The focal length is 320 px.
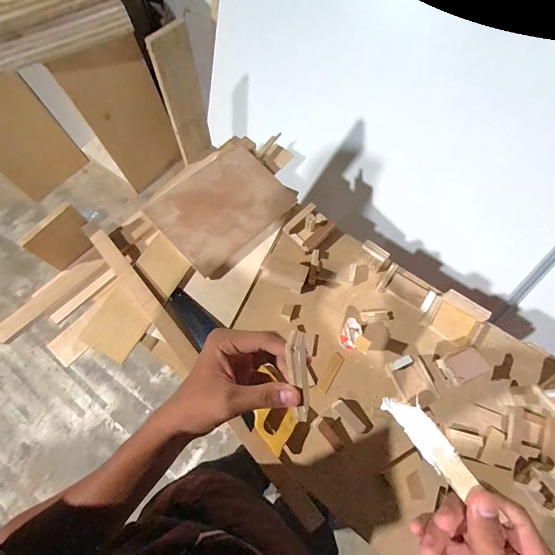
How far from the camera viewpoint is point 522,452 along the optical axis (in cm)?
62.9

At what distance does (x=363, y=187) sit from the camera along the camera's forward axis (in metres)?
1.25

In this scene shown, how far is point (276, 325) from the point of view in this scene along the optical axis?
2.426 feet

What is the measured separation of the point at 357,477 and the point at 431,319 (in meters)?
0.36

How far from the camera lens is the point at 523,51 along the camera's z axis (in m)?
0.92

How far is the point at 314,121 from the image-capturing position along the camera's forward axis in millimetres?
1227

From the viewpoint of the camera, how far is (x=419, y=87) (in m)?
1.03

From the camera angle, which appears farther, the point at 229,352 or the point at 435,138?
the point at 435,138

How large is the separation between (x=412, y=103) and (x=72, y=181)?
162.4 cm

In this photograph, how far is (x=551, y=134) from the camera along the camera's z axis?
3.177 ft

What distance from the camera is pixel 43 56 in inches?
36.62

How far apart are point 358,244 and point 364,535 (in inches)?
23.57

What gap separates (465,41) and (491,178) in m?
0.42

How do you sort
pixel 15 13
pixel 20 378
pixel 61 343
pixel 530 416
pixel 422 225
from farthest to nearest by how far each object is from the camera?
pixel 20 378 > pixel 422 225 > pixel 15 13 > pixel 61 343 > pixel 530 416

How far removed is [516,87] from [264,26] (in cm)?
84.8

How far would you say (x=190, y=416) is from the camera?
28.0 cm

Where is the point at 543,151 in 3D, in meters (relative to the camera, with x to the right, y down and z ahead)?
(0.819, -0.388, 0.988)

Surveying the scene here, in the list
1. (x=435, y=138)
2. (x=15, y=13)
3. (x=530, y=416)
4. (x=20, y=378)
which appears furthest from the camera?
(x=20, y=378)

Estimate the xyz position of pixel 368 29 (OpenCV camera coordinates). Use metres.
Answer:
(0.289, -0.791, 1.022)

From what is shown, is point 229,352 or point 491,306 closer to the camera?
point 229,352

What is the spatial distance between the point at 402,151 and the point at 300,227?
2.031 ft

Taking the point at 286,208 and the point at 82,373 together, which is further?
the point at 82,373

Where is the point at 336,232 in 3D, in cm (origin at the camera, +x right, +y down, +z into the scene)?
(15.0, -11.6, 82.2)
